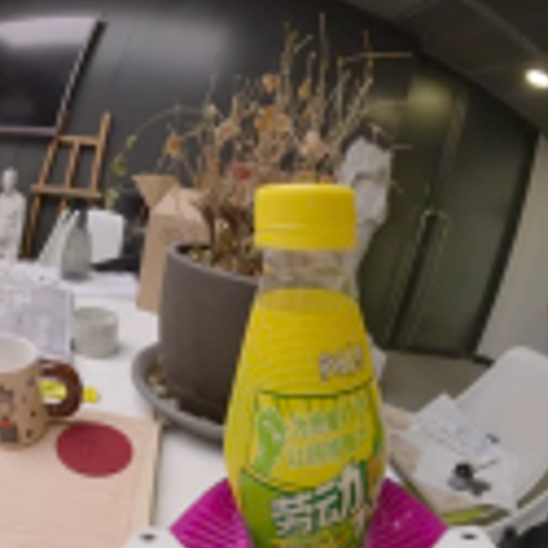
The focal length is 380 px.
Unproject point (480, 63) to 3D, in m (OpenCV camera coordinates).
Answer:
(1.664, -1.877, 2.538)

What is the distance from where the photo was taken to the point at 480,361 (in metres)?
3.634

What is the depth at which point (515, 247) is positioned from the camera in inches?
137.91

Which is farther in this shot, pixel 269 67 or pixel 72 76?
pixel 269 67

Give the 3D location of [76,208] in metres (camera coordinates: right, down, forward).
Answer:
(-0.490, -0.177, 0.855)

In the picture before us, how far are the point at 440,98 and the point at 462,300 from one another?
1957 millimetres

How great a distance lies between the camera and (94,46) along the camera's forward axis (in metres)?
2.037

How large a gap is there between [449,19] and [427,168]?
136.3cm

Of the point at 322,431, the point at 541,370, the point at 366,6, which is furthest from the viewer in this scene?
the point at 366,6

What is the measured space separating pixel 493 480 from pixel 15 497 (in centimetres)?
110.9

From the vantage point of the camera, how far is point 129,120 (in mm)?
2248

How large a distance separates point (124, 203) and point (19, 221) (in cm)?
71.6

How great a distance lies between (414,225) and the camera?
312.6 centimetres

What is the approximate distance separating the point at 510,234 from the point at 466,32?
219.2 cm

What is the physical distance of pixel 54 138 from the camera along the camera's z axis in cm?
209.8

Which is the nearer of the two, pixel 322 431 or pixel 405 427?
pixel 322 431

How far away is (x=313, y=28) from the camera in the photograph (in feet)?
7.809

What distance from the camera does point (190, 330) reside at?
0.429 metres

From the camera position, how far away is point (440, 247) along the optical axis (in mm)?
3241

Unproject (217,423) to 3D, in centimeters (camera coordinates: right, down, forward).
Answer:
(-7.5, 18.5, 45.5)

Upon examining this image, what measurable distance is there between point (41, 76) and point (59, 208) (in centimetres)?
96.8

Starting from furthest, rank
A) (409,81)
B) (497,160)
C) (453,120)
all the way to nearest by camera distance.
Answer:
(497,160) > (453,120) > (409,81)

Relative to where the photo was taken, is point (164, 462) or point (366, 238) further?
point (366, 238)
